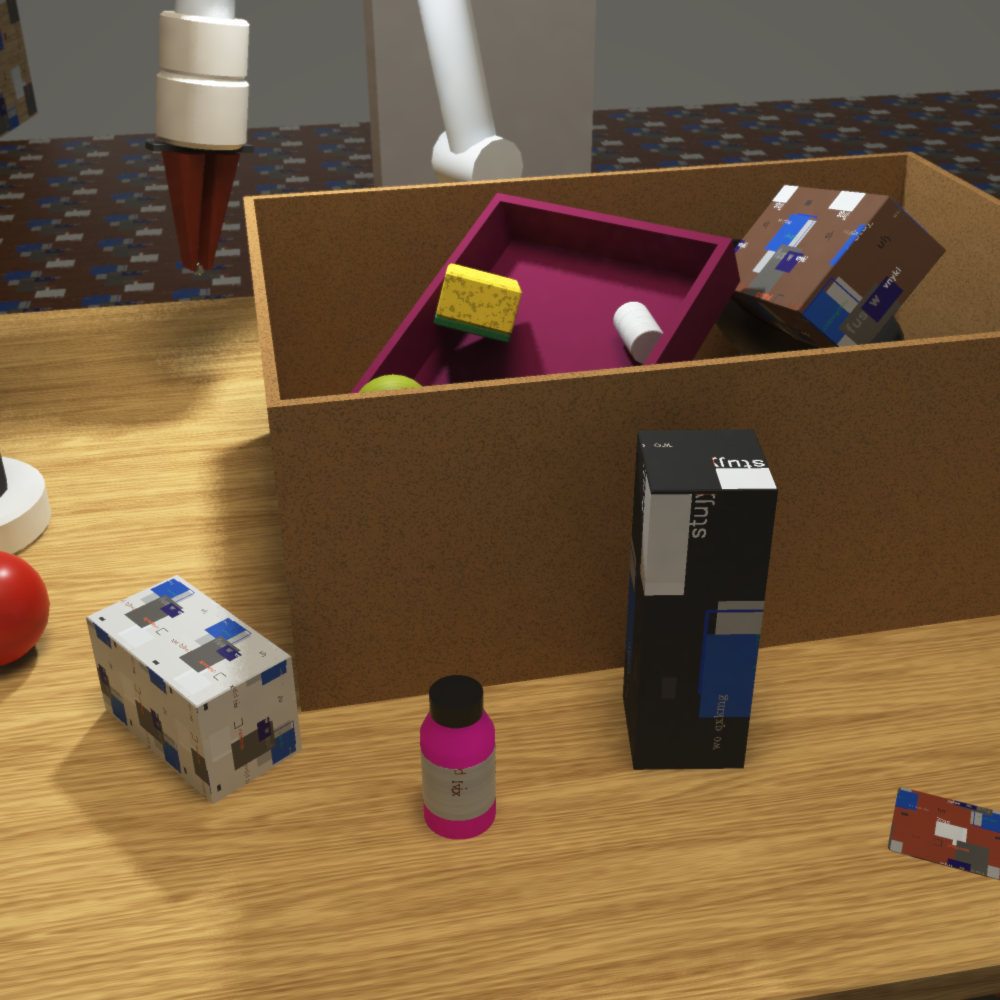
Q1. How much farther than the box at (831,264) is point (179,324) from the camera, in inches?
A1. Around 20.5 in

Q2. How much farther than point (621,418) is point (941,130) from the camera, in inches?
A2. Around 170.8 in

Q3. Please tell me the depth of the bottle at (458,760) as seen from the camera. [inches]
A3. Around 27.0 in

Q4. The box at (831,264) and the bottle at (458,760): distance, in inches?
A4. Around 16.7 in

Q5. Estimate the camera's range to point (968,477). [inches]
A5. Around 32.6 in

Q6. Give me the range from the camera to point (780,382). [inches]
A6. Around 30.0 in

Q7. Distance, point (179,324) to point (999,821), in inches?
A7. Around 38.8 in

